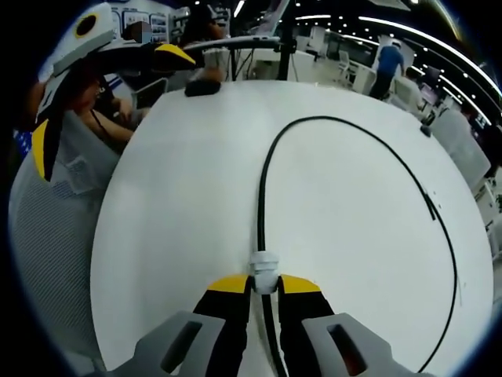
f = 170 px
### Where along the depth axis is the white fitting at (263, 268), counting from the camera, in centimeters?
10.8

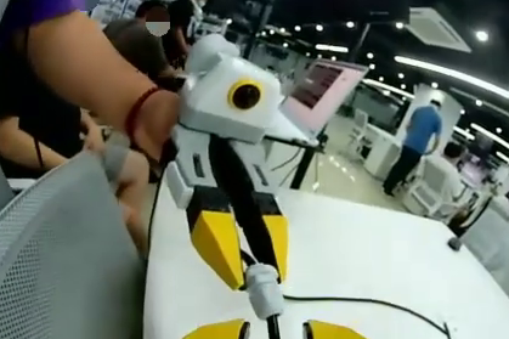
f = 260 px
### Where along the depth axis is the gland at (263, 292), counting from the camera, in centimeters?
13.7

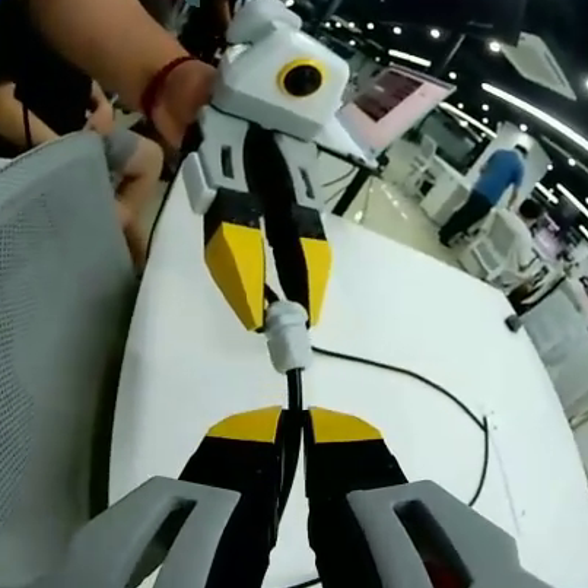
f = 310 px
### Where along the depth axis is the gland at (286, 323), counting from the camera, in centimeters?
13.4

